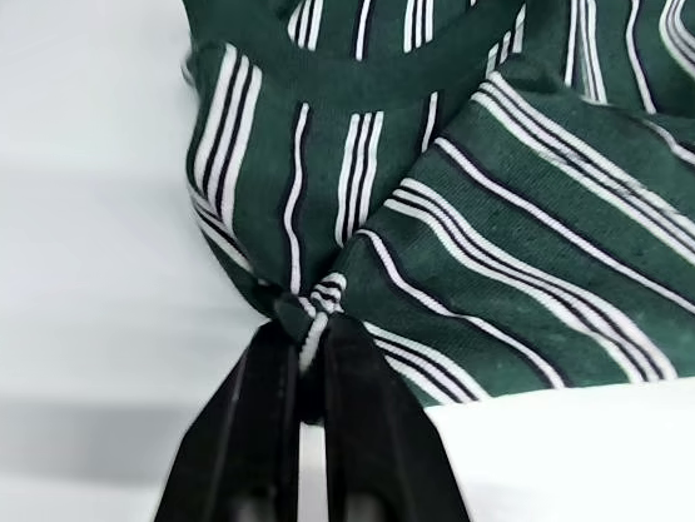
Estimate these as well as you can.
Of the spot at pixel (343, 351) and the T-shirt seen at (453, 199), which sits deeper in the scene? the T-shirt seen at (453, 199)
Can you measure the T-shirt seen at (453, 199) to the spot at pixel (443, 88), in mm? 43 mm
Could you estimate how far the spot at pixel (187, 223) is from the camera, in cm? 12.0 cm
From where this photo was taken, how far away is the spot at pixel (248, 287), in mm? 107 mm
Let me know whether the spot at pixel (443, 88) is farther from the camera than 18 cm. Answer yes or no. no
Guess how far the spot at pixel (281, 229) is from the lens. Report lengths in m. 0.106 m
